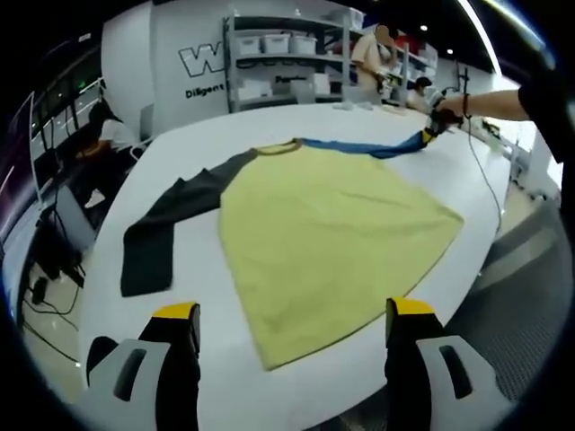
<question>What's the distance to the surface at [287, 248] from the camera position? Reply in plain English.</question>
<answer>The surface at [287, 248] is at a depth of 22.4 cm.</answer>
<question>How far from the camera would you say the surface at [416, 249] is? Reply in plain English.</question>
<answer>The depth of the surface at [416, 249] is 21.1 cm.</answer>
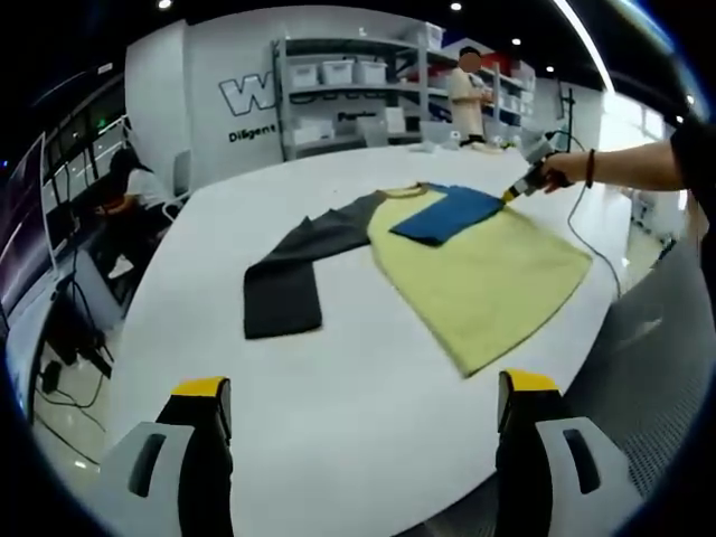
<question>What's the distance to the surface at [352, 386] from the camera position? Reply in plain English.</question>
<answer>The surface at [352, 386] is at a depth of 18.2 cm.</answer>
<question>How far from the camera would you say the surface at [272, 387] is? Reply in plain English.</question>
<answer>The depth of the surface at [272, 387] is 18.1 cm.</answer>
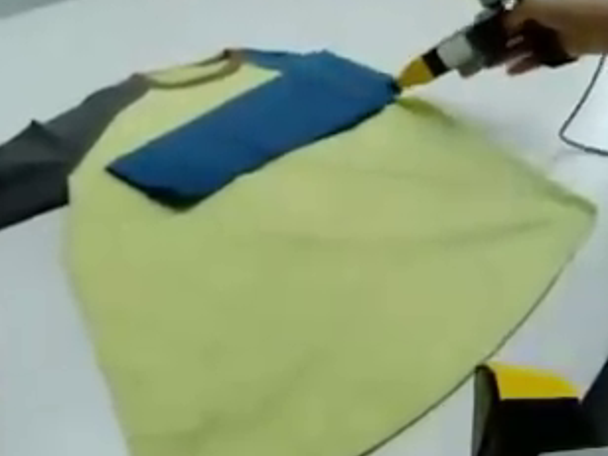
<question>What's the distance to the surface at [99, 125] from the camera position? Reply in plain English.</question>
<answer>The surface at [99, 125] is at a depth of 35.2 cm.</answer>
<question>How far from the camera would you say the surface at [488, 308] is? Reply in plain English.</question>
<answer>The depth of the surface at [488, 308] is 23.2 cm.</answer>
